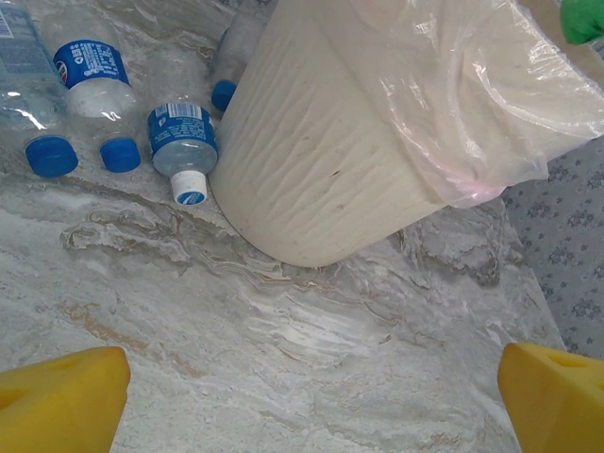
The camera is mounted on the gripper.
Query: Imagine someone sliding the barcode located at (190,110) over to the blue label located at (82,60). Right or left, in the image?
Result: left
Query: Measured from the camera's view, what's the offset of the barcode located at (190,110) from the blue cap located at (51,156) in left/right, up/down and forward/back?
Result: 0.086 m to the right, 0.055 m up, 0.067 m forward
Query: On the screen, to get to the blue cap located at (51,156), which vertical direction does the blue label need to take?
Result: down
